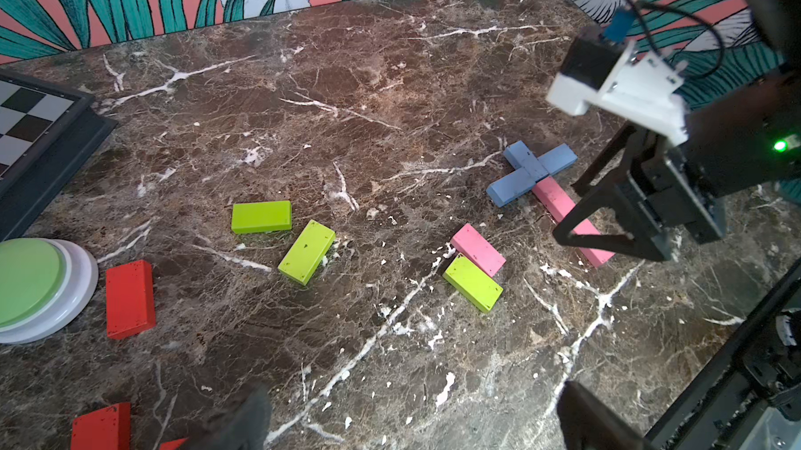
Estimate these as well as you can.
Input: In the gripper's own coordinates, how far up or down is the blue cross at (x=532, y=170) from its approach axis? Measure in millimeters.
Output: down by 30
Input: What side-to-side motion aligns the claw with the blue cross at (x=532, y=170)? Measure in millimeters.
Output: right by 163
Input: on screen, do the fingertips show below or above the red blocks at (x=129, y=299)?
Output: Below
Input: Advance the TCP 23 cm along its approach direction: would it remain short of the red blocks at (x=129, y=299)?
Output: No
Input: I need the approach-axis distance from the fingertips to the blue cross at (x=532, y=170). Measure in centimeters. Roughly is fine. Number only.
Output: 33
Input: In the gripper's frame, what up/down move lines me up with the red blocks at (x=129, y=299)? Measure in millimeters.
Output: down by 87
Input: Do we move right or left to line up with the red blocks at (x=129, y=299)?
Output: left
